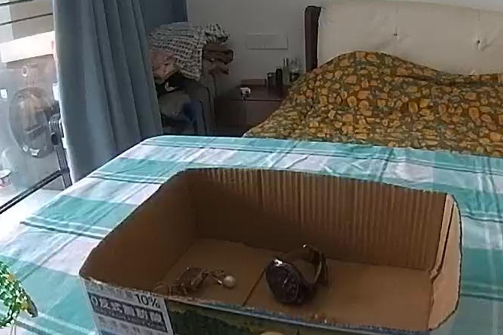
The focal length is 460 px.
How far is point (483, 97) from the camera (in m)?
1.950
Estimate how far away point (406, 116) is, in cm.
194.1
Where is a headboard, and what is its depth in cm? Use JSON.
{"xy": [434, 34], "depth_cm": 209.9}
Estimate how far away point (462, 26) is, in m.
2.040
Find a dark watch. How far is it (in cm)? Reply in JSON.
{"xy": [288, 282], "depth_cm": 42.9}
